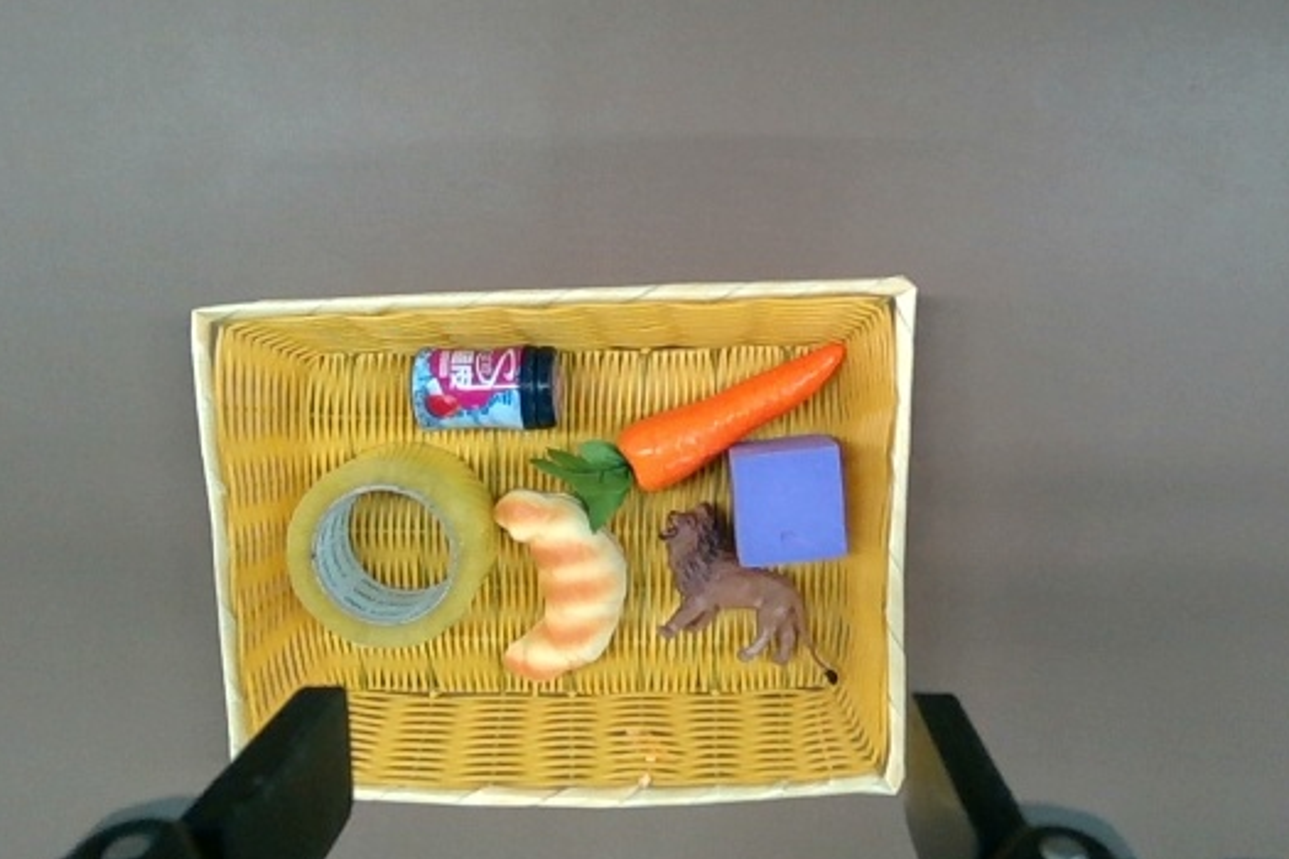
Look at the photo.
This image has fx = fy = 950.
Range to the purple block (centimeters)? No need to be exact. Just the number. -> 52
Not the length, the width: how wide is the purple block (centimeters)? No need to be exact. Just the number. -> 6
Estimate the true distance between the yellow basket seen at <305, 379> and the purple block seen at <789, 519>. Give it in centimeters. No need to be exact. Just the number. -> 30
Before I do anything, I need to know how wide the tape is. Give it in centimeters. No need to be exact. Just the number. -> 12
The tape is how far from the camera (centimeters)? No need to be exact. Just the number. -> 54
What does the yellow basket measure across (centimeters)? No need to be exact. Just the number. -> 38
